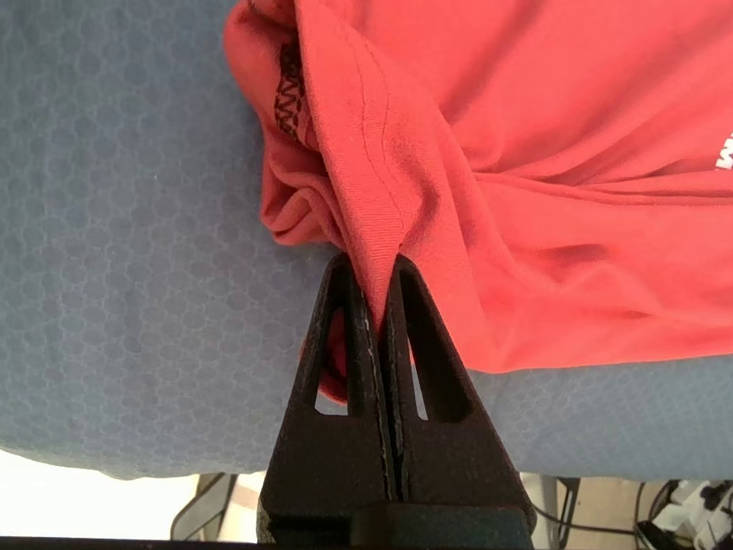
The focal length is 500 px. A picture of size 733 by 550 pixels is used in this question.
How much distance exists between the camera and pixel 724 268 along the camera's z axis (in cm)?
22.4

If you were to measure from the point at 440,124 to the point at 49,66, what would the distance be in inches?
4.52

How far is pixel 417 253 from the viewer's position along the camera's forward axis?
138mm

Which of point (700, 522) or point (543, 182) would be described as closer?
point (543, 182)

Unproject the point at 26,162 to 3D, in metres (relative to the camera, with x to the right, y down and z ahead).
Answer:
(-0.103, -0.034, 0.142)

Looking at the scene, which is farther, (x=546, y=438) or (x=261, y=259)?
(x=546, y=438)

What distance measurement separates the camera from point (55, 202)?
5.67 inches

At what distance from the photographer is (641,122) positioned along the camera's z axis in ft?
0.60

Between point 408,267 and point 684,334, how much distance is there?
0.581ft

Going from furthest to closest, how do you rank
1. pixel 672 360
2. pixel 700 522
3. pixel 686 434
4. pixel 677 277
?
pixel 700 522 → pixel 686 434 → pixel 672 360 → pixel 677 277

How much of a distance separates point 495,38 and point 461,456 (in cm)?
13.7

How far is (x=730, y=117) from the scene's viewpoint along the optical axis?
7.90 inches

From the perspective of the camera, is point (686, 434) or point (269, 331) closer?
point (269, 331)

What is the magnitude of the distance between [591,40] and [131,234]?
0.17m

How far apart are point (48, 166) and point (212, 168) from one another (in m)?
0.05

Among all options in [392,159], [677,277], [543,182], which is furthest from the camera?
[677,277]

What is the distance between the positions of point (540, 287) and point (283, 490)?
0.14 metres

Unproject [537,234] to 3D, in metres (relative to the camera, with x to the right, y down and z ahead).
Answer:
(0.061, -0.015, 0.185)

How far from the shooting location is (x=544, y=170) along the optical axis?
17.8 centimetres

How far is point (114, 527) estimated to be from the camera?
731 millimetres

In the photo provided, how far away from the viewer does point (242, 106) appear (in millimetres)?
146

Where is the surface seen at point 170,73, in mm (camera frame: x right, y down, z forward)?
(-57, -58, 140)

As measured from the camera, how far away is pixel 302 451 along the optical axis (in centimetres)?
7.5
